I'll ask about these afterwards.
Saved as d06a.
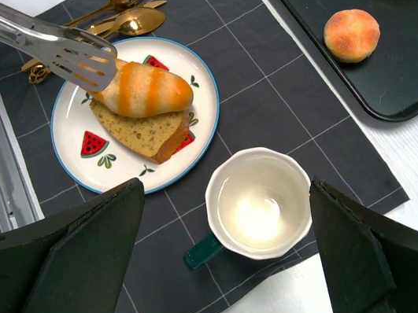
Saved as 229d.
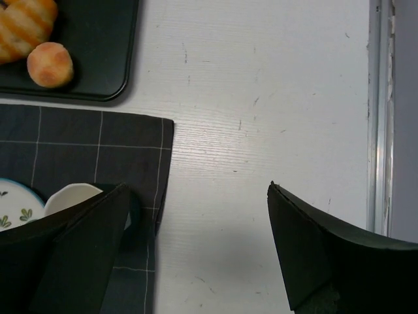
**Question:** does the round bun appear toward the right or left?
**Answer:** left

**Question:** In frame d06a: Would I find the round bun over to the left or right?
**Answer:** right

